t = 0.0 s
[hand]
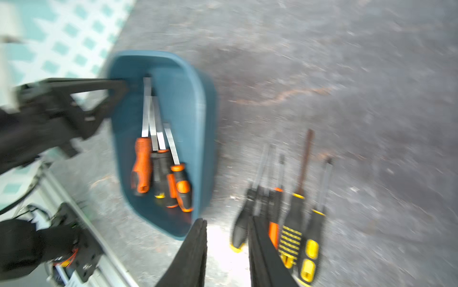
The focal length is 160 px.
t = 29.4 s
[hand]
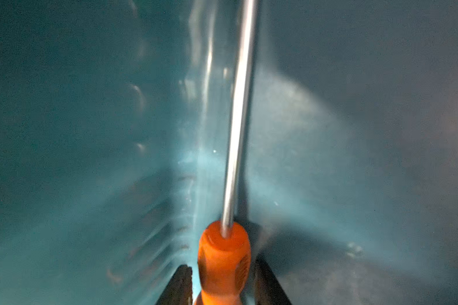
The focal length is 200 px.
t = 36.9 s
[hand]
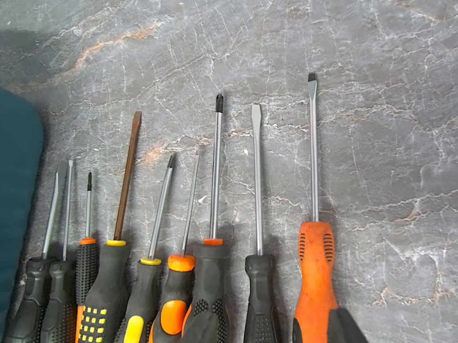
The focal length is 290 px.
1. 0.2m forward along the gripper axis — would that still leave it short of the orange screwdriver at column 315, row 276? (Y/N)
N
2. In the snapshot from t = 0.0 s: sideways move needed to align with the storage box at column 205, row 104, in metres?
left: 0.023m
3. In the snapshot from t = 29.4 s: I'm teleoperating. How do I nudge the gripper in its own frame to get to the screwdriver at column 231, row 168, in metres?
right: 0.003m; up: 0.054m; forward: 0.006m
